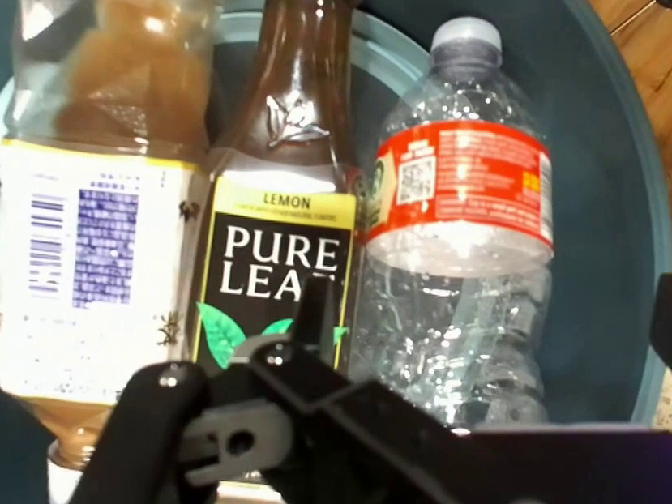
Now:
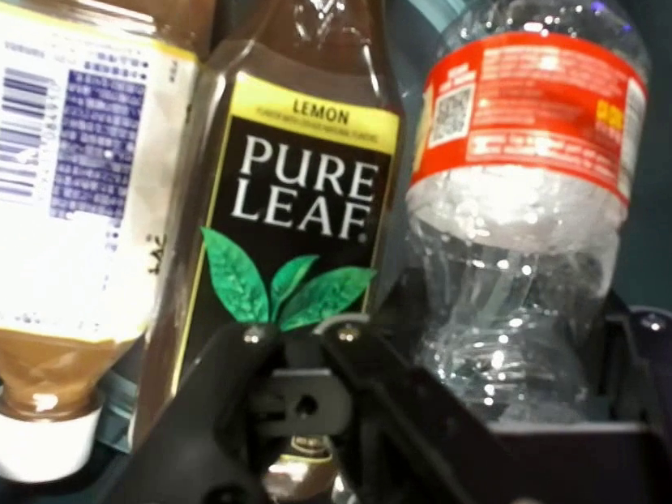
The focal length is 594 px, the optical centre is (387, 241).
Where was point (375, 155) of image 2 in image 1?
[336, 231]
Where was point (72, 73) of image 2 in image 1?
[81, 191]
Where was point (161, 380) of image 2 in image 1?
hidden
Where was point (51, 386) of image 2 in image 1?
[92, 440]
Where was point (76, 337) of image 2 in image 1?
[102, 402]
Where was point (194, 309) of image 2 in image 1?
hidden
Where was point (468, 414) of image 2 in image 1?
on the gripper
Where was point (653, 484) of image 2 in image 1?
on the gripper
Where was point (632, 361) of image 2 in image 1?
on the gripper
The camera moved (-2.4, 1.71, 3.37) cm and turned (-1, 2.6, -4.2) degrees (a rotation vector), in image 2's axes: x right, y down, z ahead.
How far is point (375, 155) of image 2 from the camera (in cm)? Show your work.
Same point in image 1: (336, 231)
Lens distortion: small
Without the rotation = (336, 231) rotated by (1, -2.6, 4.2) degrees = (310, 216)
Parallax in x = 310 - 375 = -65 px
Pixels from centre = 310 - 387 = -77 px
Depth = (focal length * move right - pixels from centre * move ahead) / parallax = (594 * (-2.4) - (-77) * 3.37) / (-65) = (-1425.6 - (-259.49)) / (-65) = -1166.11 / (-65) = 17.9 cm
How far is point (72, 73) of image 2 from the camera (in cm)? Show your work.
Same point in image 1: (81, 191)
Lens distortion: small
Without the rotation = (81, 191) rotated by (1, -2.6, 4.2) degrees = (50, 155)
Parallax in y = 155 - 73 = 82 px
Pixels from centre = 155 - 241 = -86 px
Depth = (focal length * move down - pixels from centre * move ahead) / parallax = (594 * 1.71 - (-86) * 3.37) / 82 = (1015.74 - (-289.82)) / 82 = 1305.56 / 82 = 15.9 cm
